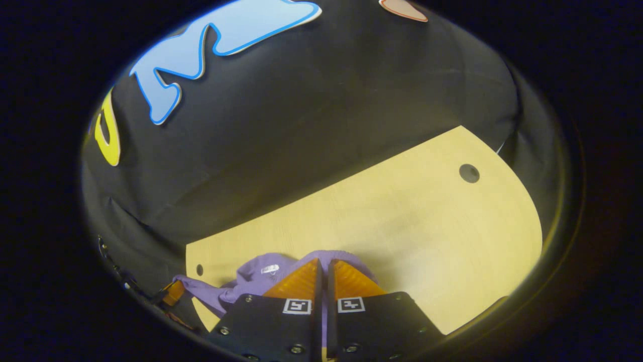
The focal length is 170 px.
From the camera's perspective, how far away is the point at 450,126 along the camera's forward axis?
0.35m

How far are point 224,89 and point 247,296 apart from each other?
283mm

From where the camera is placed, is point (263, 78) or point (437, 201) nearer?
point (263, 78)

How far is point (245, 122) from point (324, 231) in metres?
0.30

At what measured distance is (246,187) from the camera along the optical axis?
0.37 m

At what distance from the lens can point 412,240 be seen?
26.1 centimetres

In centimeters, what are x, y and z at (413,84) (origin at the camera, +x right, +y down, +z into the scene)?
(18.8, -23.6, 23.2)

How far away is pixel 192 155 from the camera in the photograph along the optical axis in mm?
254

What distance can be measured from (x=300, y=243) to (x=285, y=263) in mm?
66

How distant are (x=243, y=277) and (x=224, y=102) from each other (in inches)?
16.45

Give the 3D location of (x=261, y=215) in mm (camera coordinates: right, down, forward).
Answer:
(-192, 110, 475)

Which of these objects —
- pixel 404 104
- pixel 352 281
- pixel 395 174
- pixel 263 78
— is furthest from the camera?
pixel 395 174

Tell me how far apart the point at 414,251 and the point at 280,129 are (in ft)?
1.17

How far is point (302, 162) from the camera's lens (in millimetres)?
352

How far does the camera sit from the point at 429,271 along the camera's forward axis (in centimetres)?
20.7

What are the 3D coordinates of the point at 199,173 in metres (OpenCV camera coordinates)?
(-0.287, -0.030, 0.298)

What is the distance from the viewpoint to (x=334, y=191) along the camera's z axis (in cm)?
41.1

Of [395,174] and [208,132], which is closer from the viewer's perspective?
[208,132]

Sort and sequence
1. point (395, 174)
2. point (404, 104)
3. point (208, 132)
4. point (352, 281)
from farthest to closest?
point (395, 174) → point (404, 104) → point (208, 132) → point (352, 281)

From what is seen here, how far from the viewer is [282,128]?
271 millimetres

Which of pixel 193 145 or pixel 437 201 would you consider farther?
pixel 437 201

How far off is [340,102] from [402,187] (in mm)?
247

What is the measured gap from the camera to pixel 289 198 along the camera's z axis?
449mm
